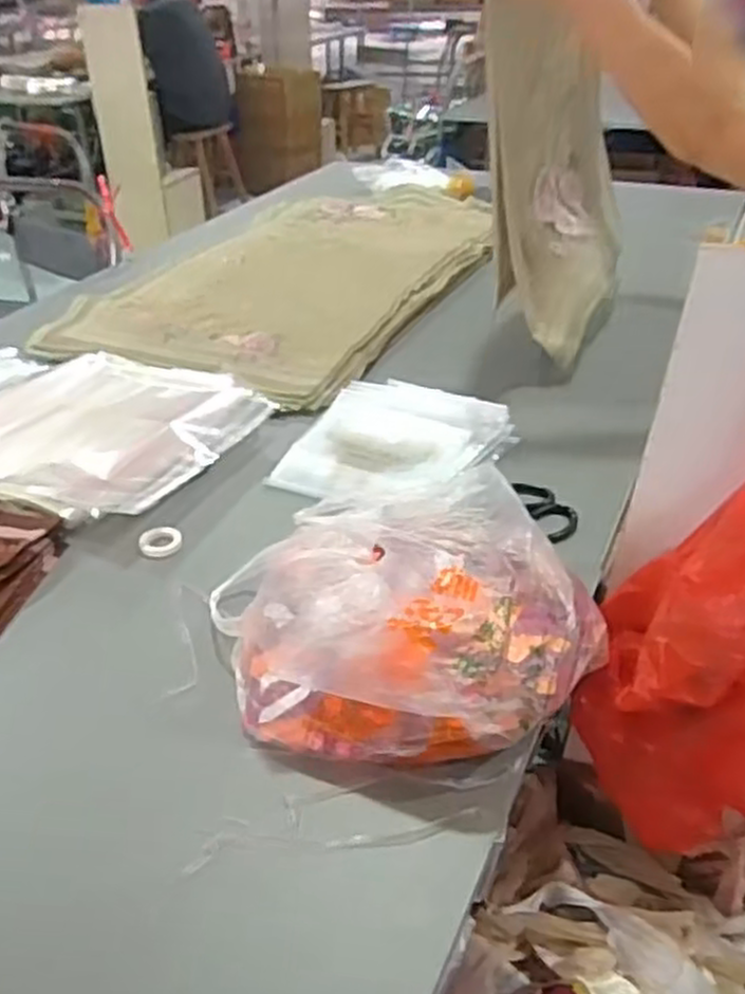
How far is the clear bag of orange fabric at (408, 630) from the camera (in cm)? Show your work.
Edge pixels: (237, 708), (599, 610)
True size: about 34.4 cm
Size in the image = sqrt((599 - 237)^2 + (708 - 610)^2) = 375 px
Focal length: about 800 px
Depth = focal length * true size / size in the image = 800 * 34.4 / 375 = 73.4 cm
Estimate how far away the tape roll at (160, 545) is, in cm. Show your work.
Edge pixels: (138, 542), (182, 542)
True size: about 5.1 cm
Size in the image = 182 - 138 = 44 px
Depth = focal length * true size / size in the image = 800 * 5.1 / 44 = 92.7 cm
